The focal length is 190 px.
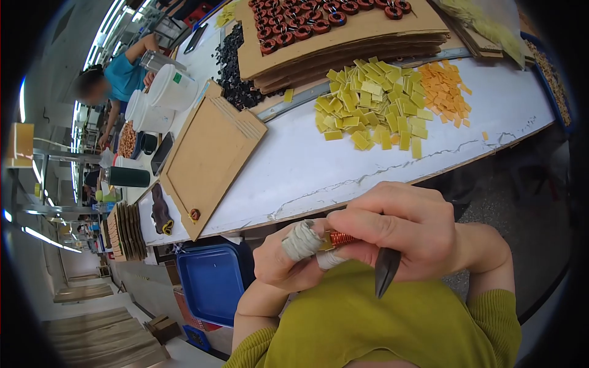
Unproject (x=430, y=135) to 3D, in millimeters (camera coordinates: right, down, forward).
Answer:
(212, -78, 226)

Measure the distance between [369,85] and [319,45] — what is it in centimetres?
9.2

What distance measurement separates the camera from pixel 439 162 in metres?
0.222

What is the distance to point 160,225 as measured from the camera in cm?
50.6

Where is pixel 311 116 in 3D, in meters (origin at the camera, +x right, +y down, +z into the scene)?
(0.031, -0.120, 0.308)

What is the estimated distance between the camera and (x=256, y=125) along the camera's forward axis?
32.9 cm

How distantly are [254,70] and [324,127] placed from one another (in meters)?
0.145

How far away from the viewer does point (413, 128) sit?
0.774 ft

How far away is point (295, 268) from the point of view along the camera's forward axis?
0.162 metres

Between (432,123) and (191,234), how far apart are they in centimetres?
57.2

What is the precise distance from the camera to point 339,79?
0.258m

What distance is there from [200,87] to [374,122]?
0.467 meters

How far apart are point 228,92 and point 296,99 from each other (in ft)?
0.559

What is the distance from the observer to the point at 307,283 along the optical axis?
0.535ft

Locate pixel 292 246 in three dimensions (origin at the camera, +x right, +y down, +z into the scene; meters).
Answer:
(-0.001, 0.043, 0.127)

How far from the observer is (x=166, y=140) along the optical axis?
0.485 metres

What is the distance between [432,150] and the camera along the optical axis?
8.89 inches
